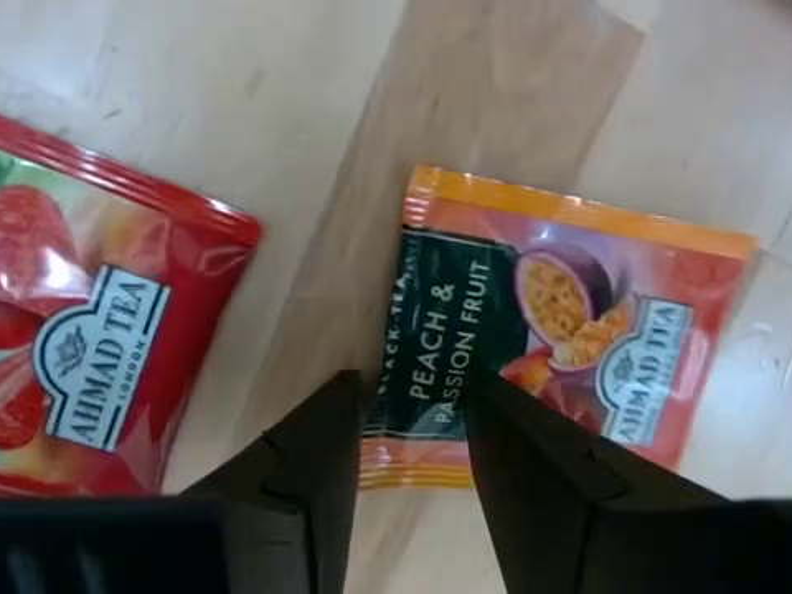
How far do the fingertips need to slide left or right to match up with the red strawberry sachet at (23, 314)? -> left 6.7 cm
